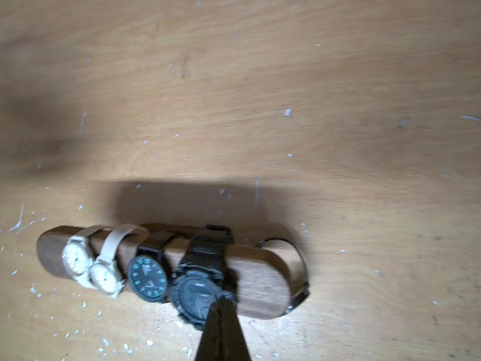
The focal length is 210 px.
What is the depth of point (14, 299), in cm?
34.7
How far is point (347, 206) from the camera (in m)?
0.218
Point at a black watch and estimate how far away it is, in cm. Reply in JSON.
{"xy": [202, 282], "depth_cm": 15.2}
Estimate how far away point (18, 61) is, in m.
0.373
